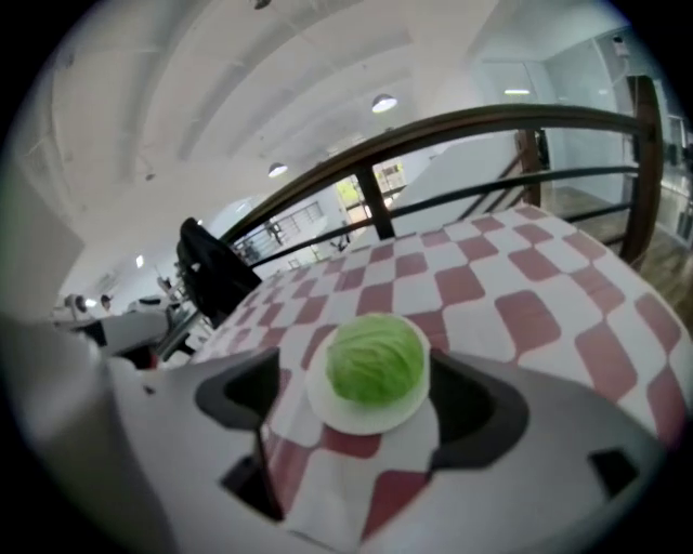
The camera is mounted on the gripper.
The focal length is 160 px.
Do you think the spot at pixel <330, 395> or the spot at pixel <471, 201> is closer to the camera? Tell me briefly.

That would be the spot at pixel <330, 395>.

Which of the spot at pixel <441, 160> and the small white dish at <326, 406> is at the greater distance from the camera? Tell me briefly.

The spot at pixel <441, 160> is more distant.

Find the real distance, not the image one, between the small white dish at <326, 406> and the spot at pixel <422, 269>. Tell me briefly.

My estimate is 25.8 centimetres.

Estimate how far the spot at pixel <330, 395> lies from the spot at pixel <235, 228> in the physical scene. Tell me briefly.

Roughly 84.3 centimetres.

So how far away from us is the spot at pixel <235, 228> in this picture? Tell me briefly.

69.4 centimetres, roughly.

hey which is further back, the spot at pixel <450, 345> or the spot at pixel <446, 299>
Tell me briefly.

The spot at pixel <446, 299>, by depth.

